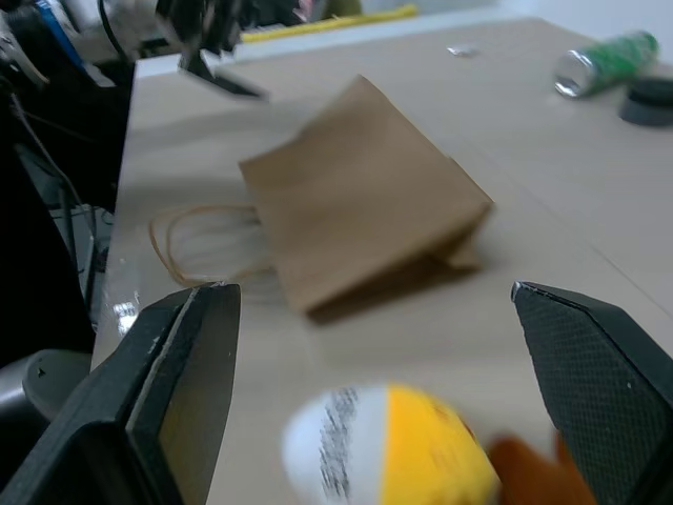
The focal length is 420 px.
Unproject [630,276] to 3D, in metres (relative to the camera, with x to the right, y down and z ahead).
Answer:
(0.213, 0.016, 0.294)

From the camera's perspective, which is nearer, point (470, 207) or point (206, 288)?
point (206, 288)

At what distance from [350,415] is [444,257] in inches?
5.82

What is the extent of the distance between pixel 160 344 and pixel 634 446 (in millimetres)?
75

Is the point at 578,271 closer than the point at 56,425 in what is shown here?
No

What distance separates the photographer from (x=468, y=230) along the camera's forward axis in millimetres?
261

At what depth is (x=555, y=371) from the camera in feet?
0.278

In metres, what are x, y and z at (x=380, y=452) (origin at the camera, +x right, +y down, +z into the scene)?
(0.019, 0.079, 0.164)

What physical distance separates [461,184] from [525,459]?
0.528 feet

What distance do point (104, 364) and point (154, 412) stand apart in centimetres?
1.3

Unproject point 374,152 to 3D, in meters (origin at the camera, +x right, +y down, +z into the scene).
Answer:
(0.033, -0.081, 0.329)

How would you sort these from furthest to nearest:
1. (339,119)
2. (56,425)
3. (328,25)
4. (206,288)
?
1. (328,25)
2. (339,119)
3. (206,288)
4. (56,425)

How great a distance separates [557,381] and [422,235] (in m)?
0.181

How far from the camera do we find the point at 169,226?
38.6 centimetres

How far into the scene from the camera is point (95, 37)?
1.191ft

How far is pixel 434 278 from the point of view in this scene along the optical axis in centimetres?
30.8

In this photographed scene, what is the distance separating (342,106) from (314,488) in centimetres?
31.1

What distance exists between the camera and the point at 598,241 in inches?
12.75

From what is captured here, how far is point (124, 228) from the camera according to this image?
1.285 feet

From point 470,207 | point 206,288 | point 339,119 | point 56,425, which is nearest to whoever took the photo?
point 56,425

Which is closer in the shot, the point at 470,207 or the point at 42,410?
the point at 470,207

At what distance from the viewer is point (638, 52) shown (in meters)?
0.546

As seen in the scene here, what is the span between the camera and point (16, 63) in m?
0.359
